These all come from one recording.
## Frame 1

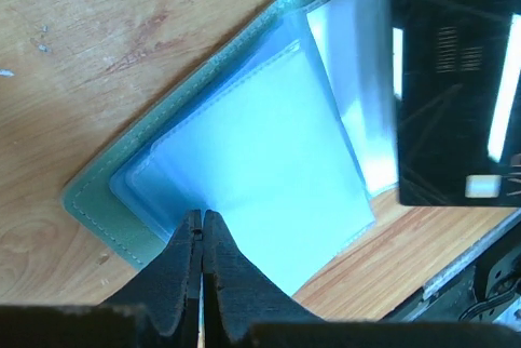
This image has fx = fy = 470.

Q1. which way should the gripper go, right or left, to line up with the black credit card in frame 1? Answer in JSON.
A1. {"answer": "right"}

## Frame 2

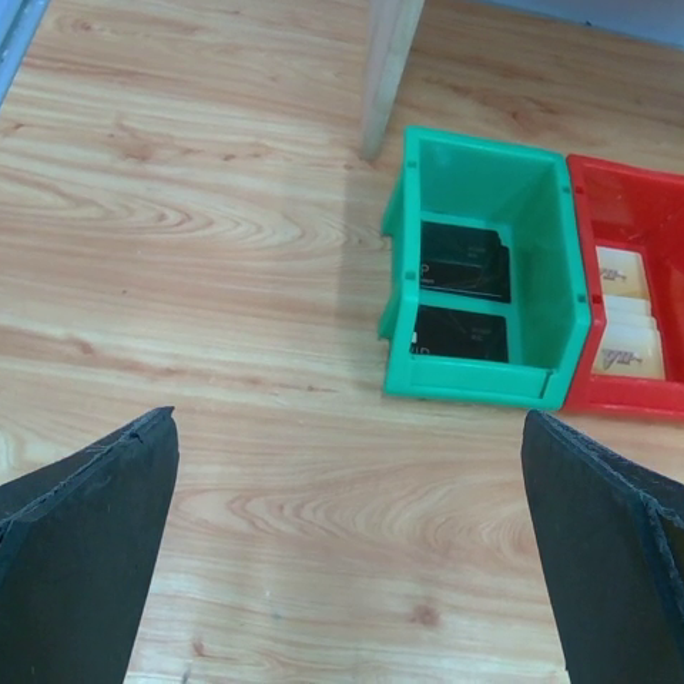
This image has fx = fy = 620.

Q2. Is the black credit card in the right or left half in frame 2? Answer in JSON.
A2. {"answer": "right"}

